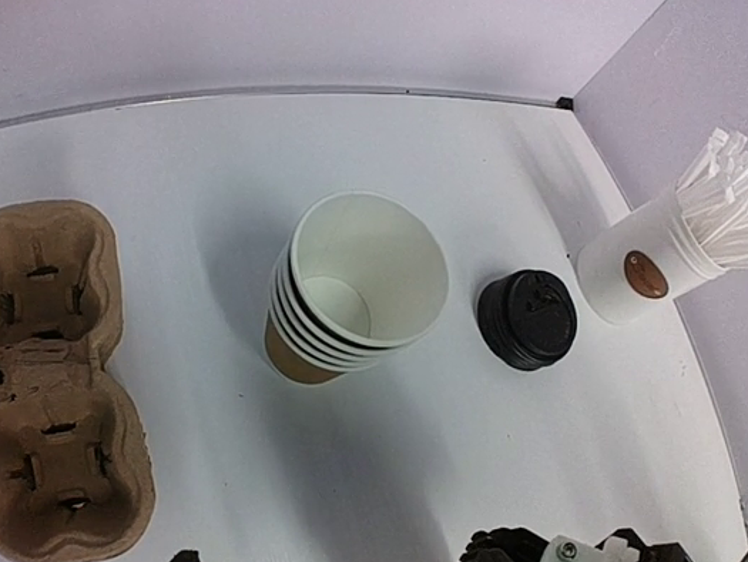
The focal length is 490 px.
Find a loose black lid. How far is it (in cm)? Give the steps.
Position in the image: (530, 317)
Opposite edges: (510, 275), (546, 365)
Size in pixels = sqrt((546 - 510)^2 + (365 - 275)^2) = 97 px
Real size ≈ 8.6 cm
Depth = focal length * real size / size in pixels = 490 * 8.6 / 97 = 43.4 cm
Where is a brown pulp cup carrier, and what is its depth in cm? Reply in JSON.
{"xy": [44, 378], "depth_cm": 22.4}
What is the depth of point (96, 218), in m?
0.27
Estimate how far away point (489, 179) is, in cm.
51.0
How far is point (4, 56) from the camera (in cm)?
30.7
